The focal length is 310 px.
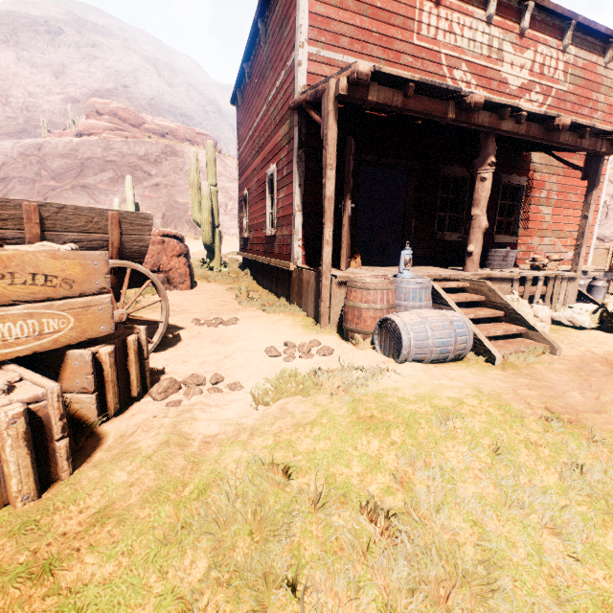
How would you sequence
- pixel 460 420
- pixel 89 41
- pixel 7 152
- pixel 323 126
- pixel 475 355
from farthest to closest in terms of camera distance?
pixel 89 41 > pixel 7 152 > pixel 323 126 > pixel 475 355 > pixel 460 420

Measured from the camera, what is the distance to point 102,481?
1.56m

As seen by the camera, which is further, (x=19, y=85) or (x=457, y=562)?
(x=19, y=85)

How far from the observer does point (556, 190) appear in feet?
28.8

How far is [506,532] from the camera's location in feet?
5.08

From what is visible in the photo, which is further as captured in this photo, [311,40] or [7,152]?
[7,152]

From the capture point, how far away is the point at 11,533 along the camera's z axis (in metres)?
1.29

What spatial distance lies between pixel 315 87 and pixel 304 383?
4989mm

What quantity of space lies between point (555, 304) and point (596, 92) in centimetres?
676

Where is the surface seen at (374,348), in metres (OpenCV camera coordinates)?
(0.87, 0.53, 3.91)

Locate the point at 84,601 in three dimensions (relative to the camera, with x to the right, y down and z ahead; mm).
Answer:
(-806, 1071, 1114)

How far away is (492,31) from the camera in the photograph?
7.06 m

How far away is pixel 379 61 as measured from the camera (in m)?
6.29

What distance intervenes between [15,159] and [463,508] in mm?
48574

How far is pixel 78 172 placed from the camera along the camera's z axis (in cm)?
3138

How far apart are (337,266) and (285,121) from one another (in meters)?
3.44

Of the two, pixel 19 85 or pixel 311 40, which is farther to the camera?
pixel 19 85

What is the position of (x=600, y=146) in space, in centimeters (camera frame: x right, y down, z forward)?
(578, -316, 604)

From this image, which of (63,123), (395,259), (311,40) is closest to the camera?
(311,40)

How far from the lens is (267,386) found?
2.88m

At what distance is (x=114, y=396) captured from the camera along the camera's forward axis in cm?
221

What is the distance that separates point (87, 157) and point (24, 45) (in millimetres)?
64723

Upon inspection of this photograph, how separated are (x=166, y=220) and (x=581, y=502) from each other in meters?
33.0
